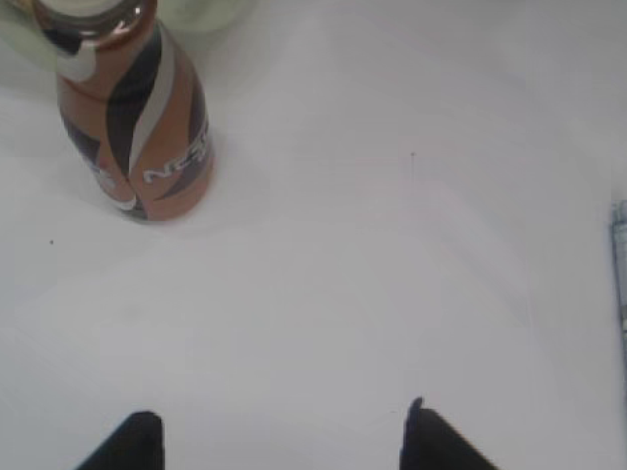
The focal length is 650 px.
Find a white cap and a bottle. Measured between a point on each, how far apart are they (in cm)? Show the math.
White cap: at (73, 7), depth: about 18.3 cm
Bottle: at (129, 89), depth: about 22.1 cm
Offset in the image plane: about 1.4 cm
Depth offset = 22.1 - 18.3 = 3.8 cm
Distance = sqrt(offset in the image plane^2 + depth offset^2) = sqrt(1.4^2 + 3.8^2) = 4.0 cm
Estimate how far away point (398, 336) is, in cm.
32.0
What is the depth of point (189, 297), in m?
0.321
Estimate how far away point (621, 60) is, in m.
0.358
